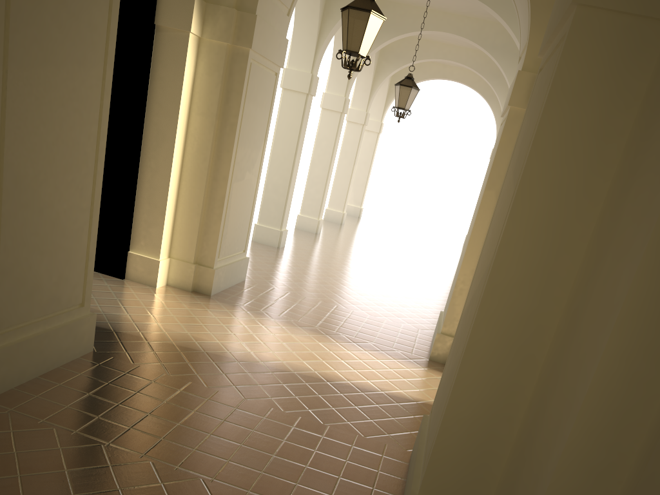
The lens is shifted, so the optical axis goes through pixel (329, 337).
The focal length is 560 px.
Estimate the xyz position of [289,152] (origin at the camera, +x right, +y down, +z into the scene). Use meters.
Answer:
(-0.94, -4.32, 13.18)

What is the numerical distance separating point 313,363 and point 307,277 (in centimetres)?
470

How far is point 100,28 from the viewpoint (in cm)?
479

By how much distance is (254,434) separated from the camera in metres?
5.15

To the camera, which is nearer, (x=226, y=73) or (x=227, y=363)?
(x=227, y=363)

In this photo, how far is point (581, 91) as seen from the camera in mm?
3130

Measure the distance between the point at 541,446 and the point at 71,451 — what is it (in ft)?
11.0

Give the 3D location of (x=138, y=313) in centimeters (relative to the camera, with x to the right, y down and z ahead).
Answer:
(-251, -31, 738)

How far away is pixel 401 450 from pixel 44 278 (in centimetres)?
364

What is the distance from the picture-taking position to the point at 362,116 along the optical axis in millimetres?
19844

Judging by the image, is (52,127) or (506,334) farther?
(52,127)

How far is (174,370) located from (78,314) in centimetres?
111

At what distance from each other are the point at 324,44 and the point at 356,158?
795cm

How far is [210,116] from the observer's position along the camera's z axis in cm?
804

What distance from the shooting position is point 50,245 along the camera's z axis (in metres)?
4.96

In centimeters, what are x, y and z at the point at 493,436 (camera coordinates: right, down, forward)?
(109, 66, 377)

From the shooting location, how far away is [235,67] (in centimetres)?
788

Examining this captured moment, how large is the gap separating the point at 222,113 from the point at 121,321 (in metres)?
3.38

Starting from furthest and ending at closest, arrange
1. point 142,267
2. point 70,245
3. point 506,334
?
point 142,267, point 70,245, point 506,334

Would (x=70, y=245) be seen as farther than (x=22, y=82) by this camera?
Yes

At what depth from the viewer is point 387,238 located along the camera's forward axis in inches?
792

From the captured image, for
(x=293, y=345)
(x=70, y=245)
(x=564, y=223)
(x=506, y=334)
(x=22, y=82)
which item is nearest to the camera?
(x=564, y=223)

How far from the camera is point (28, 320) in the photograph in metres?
4.96
